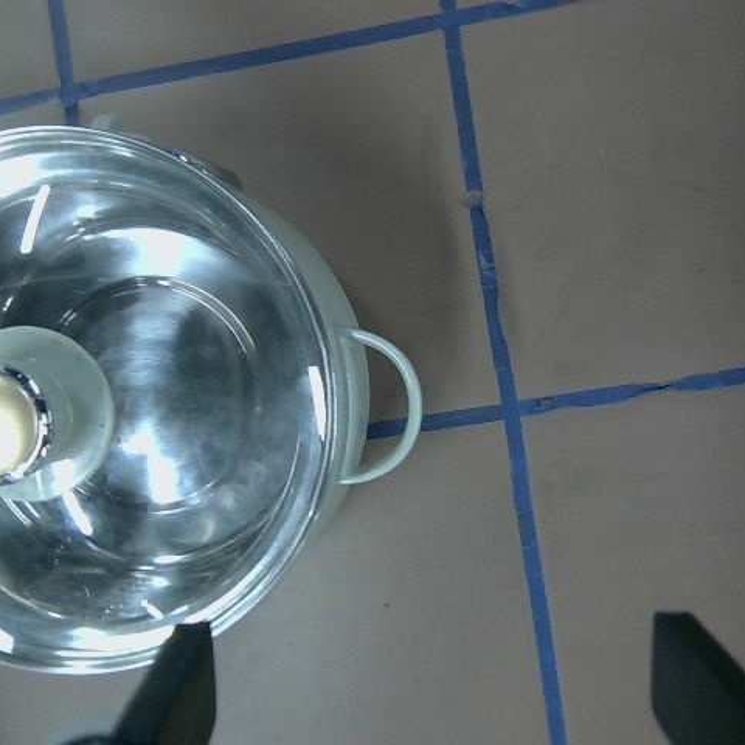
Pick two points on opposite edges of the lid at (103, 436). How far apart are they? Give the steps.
Actual size ≈ 24.1 cm
Opposite edges: (103, 134), (103, 668)
Size in the image = 668 − 134 = 534 px
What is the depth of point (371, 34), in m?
0.43
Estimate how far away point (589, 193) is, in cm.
42.8
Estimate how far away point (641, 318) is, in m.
0.43
